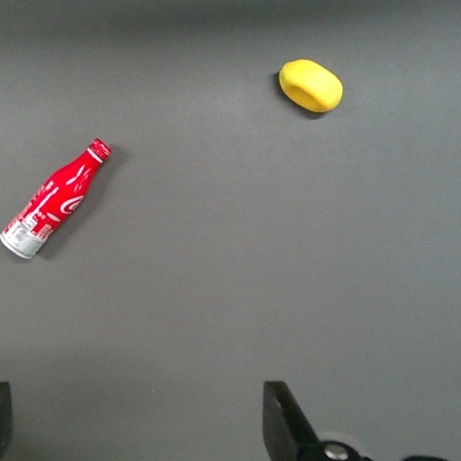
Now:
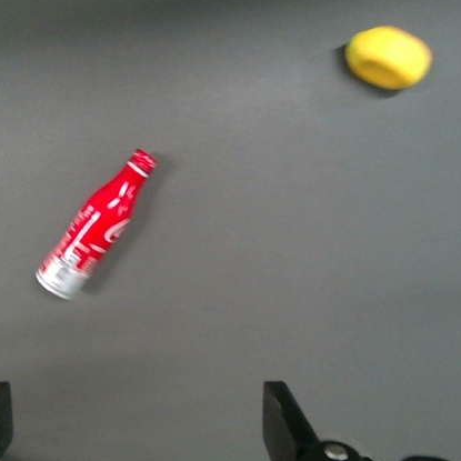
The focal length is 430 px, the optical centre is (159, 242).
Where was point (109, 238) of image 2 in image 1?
[64, 209]
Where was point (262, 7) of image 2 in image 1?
[213, 34]
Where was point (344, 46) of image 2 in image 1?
[278, 73]
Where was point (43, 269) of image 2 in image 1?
[6, 230]
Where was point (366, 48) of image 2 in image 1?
[291, 75]
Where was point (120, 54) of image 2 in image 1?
[93, 60]
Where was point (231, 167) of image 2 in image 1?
[176, 163]
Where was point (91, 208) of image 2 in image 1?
[52, 183]
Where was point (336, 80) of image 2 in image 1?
[269, 100]
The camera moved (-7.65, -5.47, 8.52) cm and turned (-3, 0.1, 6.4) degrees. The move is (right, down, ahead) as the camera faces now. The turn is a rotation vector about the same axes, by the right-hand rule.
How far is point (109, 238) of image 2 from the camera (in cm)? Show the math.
Match in image 1: (64, 209)
Lens distortion: small
Without the rotation = (64, 209) rotated by (3, -0.1, -6.4) degrees = (58, 197)
Shift in x = 58 − 109 = -51 px
Pixels from centre = 58 − 159 = -101 px
Depth = (focal length × move right − pixels from centre × move ahead) ÷ shift = (430 × (-7.65) − (-101) × 8.52) ÷ (-51) = (-3289.5 − (-860.52)) ÷ (-51) = -2428.98 ÷ (-51) = 47.6 cm
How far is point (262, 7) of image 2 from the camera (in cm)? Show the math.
Match in image 1: (213, 34)
Lens distortion: small
Without the rotation = (213, 34) rotated by (3, -0.1, -6.4) degrees = (188, 1)
Shift in x = 188 − 262 = -74 px
Pixels from centre = 188 − 159 = 29 px
Depth = (focal length × move right − pixels from centre × move ahead) ÷ shift = (430 × (-7.65) − 29 × 8.52) ÷ (-74) = (-3289.5 − 247.08) ÷ (-74) = -3536.58 ÷ (-74) = 47.8 cm
